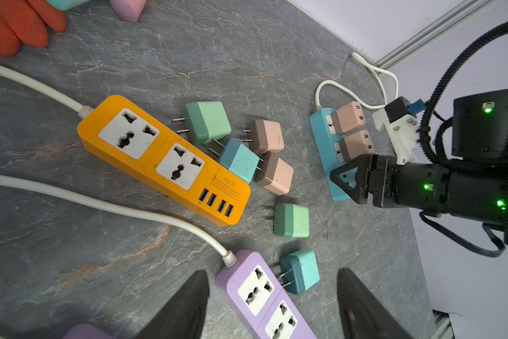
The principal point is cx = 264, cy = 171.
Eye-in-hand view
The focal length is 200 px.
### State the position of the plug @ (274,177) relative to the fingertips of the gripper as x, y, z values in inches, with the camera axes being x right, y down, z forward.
[0.3, -1.6, 6.5]

